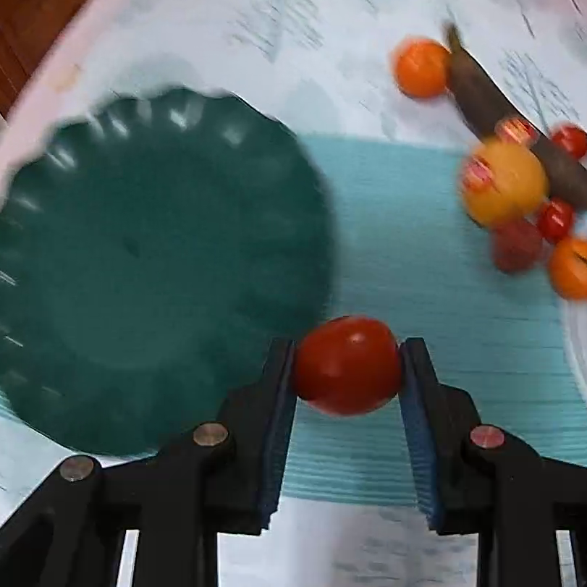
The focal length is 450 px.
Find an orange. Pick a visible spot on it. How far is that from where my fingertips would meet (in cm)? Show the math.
Where the fingertips would meet: pixel (340, 356), depth ≈ 13.1 cm
Orange: pixel (501, 176), depth ≈ 24.2 cm
Forward = object depth - fingertip depth = 24.2 - 13.1 = 11.1 cm
Right of the fingertips ≈ 9.2 cm
Down from the fingertips ≈ -7.2 cm
Distance = √(forward² + right² + down²) = √(11.1² + 9.2² + (-7.2)²) = 16.1 cm
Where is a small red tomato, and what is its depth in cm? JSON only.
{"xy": [554, 221], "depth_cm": 25.7}
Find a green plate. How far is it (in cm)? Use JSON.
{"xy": [163, 241], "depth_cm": 25.7}
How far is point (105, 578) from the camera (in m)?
0.05
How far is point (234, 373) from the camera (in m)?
0.21
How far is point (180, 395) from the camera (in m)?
0.21
